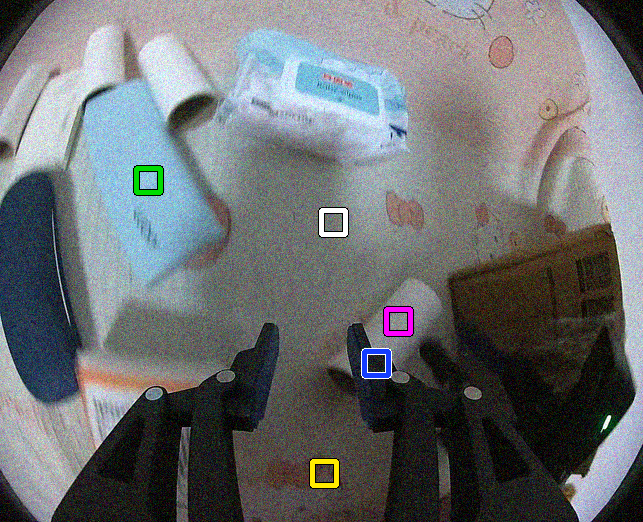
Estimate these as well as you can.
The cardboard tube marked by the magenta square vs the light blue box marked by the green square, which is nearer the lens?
the light blue box
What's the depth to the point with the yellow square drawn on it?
151mm
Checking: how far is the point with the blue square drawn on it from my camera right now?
85mm
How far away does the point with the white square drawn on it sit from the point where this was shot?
192mm
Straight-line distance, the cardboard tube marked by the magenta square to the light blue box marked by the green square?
194mm
